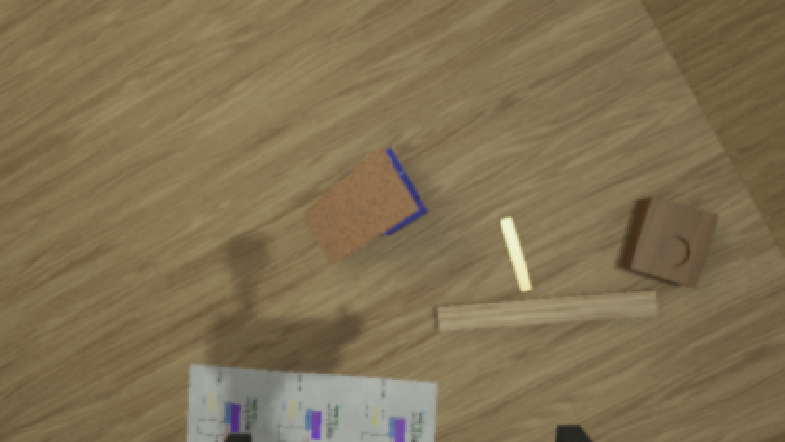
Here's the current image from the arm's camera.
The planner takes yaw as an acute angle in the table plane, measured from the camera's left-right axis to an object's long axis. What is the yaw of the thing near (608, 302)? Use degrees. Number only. 5
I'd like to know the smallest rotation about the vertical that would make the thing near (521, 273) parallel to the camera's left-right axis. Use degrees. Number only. 74
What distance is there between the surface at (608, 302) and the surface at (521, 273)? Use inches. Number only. 3.7
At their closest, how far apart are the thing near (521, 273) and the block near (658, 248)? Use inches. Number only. 3.9
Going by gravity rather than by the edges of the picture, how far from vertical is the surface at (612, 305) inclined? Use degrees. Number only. 89
